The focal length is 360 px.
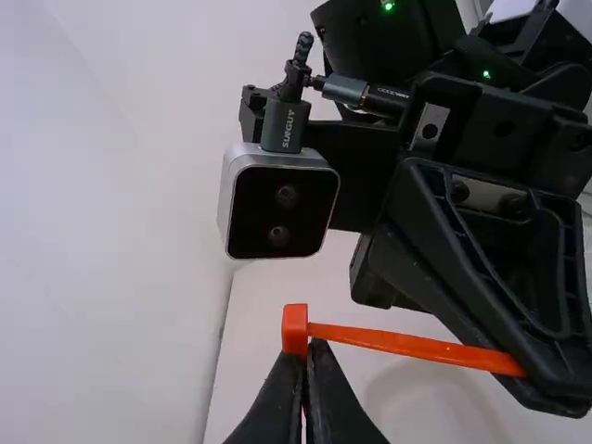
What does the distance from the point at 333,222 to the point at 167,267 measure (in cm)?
62.1

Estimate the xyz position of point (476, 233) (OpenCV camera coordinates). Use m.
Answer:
(0.063, 0.004, 0.125)

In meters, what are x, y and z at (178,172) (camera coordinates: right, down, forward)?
(-0.282, -0.118, 0.879)

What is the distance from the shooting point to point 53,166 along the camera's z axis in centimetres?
55.9

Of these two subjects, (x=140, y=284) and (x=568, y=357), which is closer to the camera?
(x=568, y=357)

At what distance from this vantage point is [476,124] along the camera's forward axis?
5.15 inches

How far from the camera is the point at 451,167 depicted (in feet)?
0.424

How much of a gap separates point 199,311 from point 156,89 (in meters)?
0.491

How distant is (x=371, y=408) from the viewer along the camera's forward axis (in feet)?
1.474

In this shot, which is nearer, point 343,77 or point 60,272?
point 343,77

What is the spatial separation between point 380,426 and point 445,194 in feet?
1.329

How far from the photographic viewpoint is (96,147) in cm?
68.5

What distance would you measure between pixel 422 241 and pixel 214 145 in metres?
0.799

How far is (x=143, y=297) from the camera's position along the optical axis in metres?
0.609

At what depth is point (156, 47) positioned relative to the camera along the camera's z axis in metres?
0.766

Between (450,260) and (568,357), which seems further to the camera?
(450,260)

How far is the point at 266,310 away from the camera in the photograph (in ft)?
2.494

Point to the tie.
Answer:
(398, 346)
